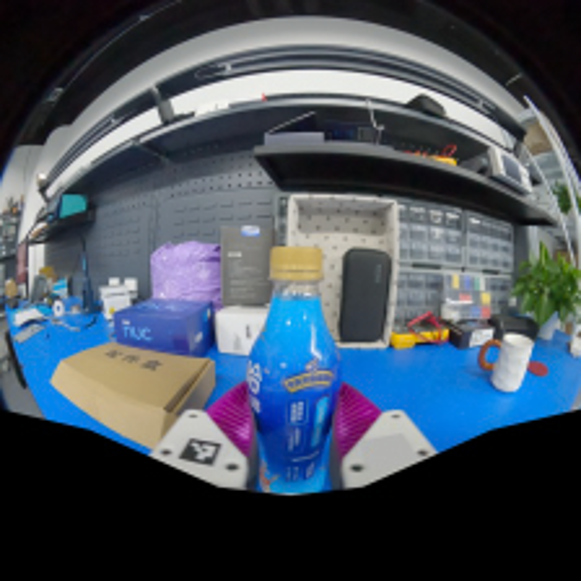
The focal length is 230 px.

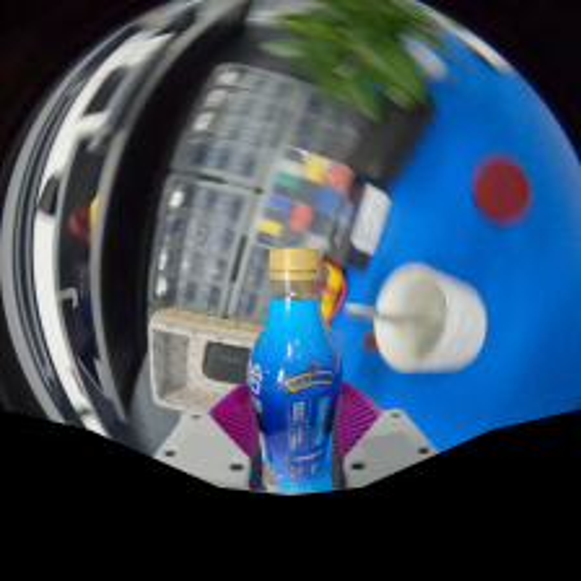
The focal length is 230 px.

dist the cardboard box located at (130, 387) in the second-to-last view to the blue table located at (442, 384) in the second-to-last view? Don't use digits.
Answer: forty-seven centimetres
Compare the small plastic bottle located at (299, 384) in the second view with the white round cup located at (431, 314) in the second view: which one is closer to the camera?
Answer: the small plastic bottle
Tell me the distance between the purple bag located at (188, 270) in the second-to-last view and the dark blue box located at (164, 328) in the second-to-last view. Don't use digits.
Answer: twenty-one centimetres
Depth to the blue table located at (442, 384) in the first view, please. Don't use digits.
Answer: thirty-one centimetres
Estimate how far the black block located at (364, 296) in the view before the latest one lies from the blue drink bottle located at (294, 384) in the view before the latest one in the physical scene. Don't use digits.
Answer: forty-two centimetres
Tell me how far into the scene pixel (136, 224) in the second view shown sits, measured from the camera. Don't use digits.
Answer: thirty-nine centimetres
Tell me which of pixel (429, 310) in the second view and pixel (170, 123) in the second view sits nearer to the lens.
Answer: pixel (429, 310) in the second view
